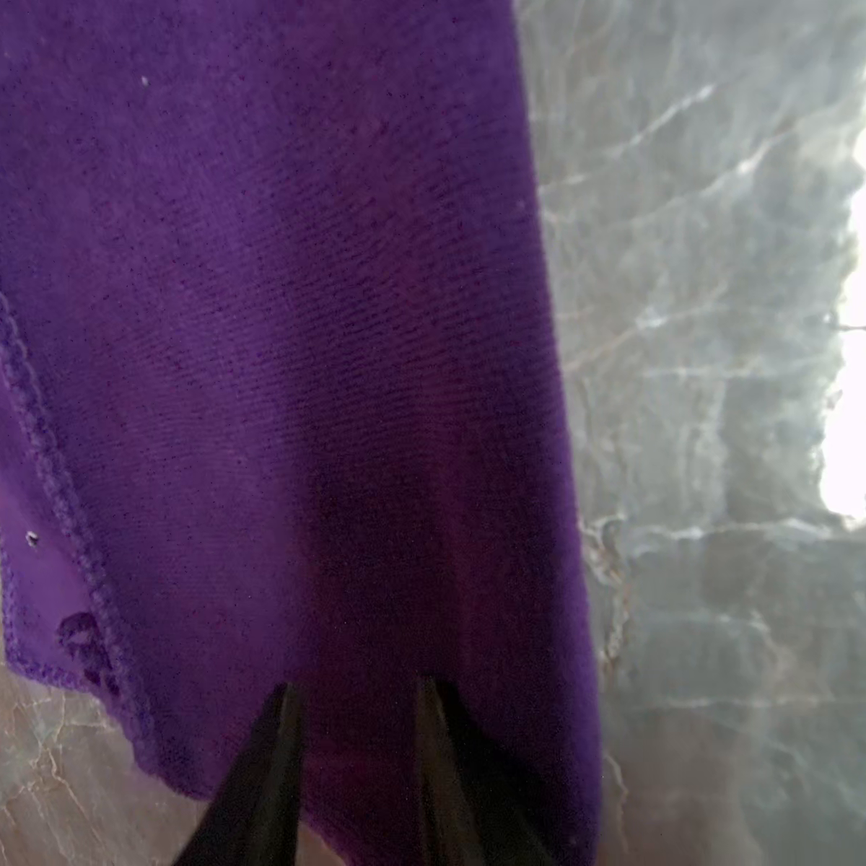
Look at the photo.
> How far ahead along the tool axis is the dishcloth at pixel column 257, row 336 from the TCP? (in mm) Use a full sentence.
The dishcloth at pixel column 257, row 336 lies ahead of the gripper tips, along the gripper axis, by 21 mm.
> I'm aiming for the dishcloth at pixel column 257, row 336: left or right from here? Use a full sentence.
For alignment with the dishcloth at pixel column 257, row 336, the direction of travel is left.
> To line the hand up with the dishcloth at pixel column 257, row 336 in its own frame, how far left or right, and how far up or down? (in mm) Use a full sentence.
It's 19 mm to the left and 63 mm up in the gripper's frame.
